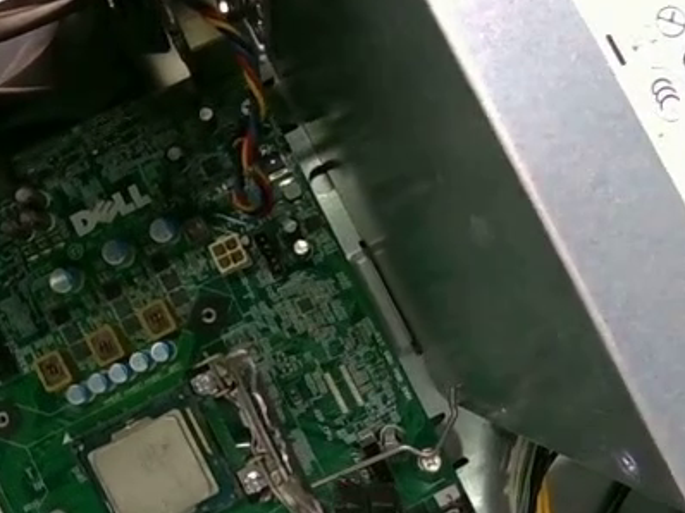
<question>Does pixel (193, 407) fall at a range of less than 54 centimetres from the camera? Return a boolean.</question>
<answer>true</answer>
<question>The metal socket clamp located at (253, 420) — depth? Answer in cm.</question>
<answer>22.5</answer>
<question>Could you work out the distance between pixel (673, 147) and the metal socket clamp located at (253, 420)? Answer in cm.</question>
<answer>16.6</answer>
<question>Need depth of pixel (448, 37) from the camera. Answer in cm.</question>
<answer>9.4</answer>
<question>What's the depth of pixel (114, 7) in this frame? Answer in cm.</question>
<answer>13.9</answer>
<question>How far from the camera would you say pixel (491, 307) is? Answer in cm.</question>
<answer>13.4</answer>
<question>Distance between pixel (448, 37) and pixel (114, 7) please
Answer in cm.</question>
<answer>7.8</answer>
<question>How big is the depth gap between pixel (315, 443) and pixel (673, 147)? Answer in cm.</question>
<answer>13.3</answer>
